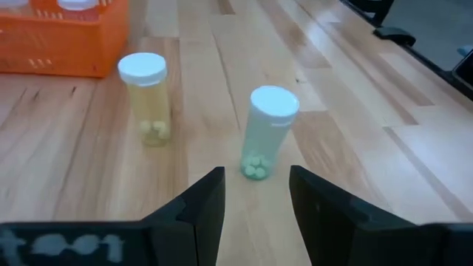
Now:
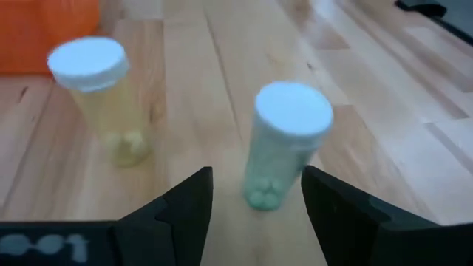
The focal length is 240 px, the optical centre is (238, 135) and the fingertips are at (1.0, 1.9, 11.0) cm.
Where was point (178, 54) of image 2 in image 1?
[192, 66]
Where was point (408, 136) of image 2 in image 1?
[369, 136]
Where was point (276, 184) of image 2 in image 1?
[264, 161]
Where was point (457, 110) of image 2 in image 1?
[411, 119]
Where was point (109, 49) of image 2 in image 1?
[156, 61]
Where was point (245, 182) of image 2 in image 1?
[242, 159]
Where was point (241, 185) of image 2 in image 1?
[239, 162]
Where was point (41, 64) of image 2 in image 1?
[90, 70]
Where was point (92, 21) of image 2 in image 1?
[123, 37]
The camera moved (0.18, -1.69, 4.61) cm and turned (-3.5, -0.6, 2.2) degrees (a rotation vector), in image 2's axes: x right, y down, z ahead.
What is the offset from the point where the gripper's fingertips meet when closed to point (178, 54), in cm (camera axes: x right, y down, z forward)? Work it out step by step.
In image 1: (192, 66)
Lens distortion: small
Without the rotation = (192, 66) rotated by (3.5, 0.6, -2.2) degrees = (191, 52)
Shift in x = 191 − 178 = 13 px
Pixels from centre = 191 − 238 = -47 px
Depth = (focal length × move right − pixels from centre × move ahead) / shift = (240 × 0.18 − (-47) × 4.61) / 13 = (43.2 − (-216.67)) / 13 = 259.87 / 13 = 20.0 cm
Right of the camera = (x − centre x) × depth / focal length = (178 − 238) × 20.0 / 240 = -5.0 cm
Down from the camera = (y − centre y) × depth / focal length = (54 − 135) × 20.0 / 240 = -6.8 cm
From the fingertips = (right, down, depth) − fingertips = (-5.0, -6.8, 20.0) − (1.0, 1.9, 11.0) = (-6.0, -8.7, 9.0) cm
Is that point where the fingertips would close? no
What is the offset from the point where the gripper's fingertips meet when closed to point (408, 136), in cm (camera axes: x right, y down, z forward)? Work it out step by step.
In image 1: (369, 136)
Lens distortion: small
Without the rotation = (369, 136) rotated by (3.5, 0.6, -2.2) degrees = (372, 116)
Shift in x = 372 − 408 = -36 px
Pixels from centre = 372 − 238 = 134 px
Depth = (focal length × move right − pixels from centre × move ahead) / shift = (240 × 0.18 − 134 × 4.61) / (-36) = (43.2 − 617.74) / (-36) = -574.54 / (-36) = 16.0 cm
Right of the camera ≈ 11.5 cm
Down from the camera ≈ 0.1 cm
From the fingertips = (right, down, depth) − fingertips = (11.5, 0.1, 16.0) − (1.0, 1.9, 11.0) = (10.5, -1.8, 5.0) cm
Is that point where the fingertips would close? no
